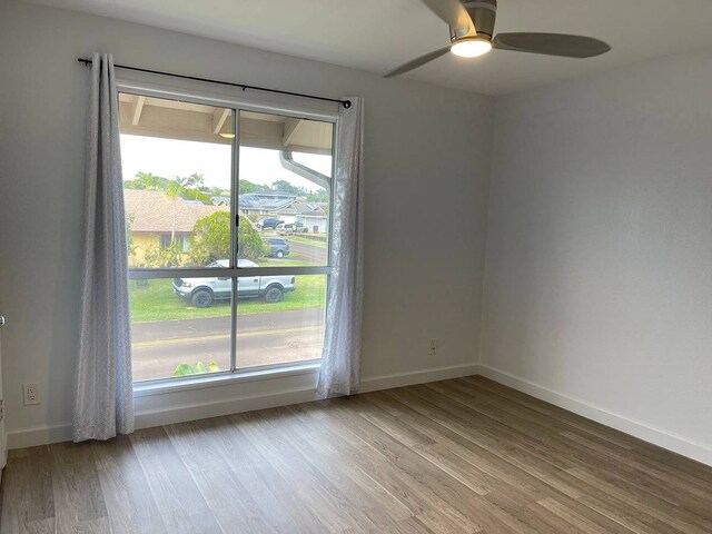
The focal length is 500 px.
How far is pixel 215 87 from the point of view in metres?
3.16

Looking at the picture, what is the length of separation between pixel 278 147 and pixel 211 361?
5.19 feet

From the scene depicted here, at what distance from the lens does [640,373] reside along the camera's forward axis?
10.9 feet

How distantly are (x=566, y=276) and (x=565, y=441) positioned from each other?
1.22 meters

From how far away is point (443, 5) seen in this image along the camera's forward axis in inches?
73.3

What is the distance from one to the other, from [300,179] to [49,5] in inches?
68.9

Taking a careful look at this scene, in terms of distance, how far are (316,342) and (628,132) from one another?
267 centimetres

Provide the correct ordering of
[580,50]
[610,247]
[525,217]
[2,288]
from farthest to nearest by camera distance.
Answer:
[525,217] > [610,247] > [2,288] > [580,50]

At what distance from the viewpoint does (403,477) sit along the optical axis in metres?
2.69

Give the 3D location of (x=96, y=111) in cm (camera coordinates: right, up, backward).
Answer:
(-145, 86, -276)

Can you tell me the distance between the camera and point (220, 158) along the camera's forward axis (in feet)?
10.9

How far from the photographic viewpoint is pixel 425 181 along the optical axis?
13.4ft

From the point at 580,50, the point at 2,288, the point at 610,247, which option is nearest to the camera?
the point at 580,50

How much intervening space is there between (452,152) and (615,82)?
4.20 feet

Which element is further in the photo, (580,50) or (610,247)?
(610,247)

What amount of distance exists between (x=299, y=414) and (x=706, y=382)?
258 cm

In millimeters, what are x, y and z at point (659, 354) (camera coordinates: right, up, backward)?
(1968, -567, -3217)

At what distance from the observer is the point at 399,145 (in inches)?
154

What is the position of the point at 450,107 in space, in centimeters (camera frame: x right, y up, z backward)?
(78, 133, -412)

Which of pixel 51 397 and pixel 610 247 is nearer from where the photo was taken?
pixel 51 397

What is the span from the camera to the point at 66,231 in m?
2.85

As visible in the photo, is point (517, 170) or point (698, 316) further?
point (517, 170)

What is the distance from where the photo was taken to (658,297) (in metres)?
3.21
